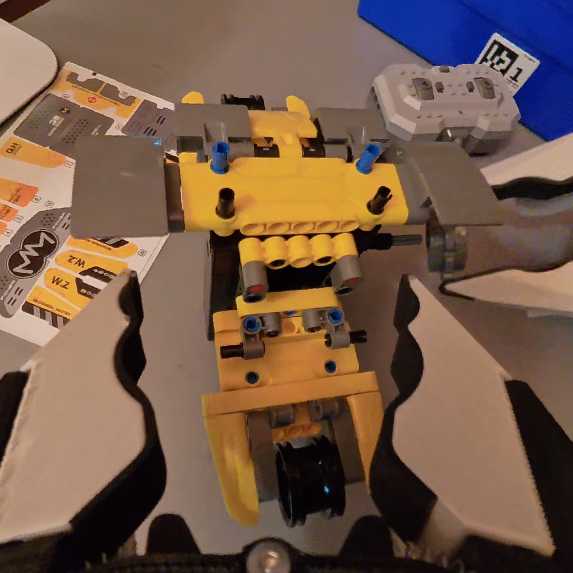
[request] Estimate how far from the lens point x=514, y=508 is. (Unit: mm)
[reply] About 61 mm
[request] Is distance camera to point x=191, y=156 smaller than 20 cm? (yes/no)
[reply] Yes
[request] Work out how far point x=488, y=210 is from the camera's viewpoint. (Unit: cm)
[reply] About 12.9 cm
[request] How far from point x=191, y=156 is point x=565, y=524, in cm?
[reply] About 13.1 cm
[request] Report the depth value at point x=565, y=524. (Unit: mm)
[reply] About 59 mm
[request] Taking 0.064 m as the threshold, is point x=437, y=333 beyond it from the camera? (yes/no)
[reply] Yes
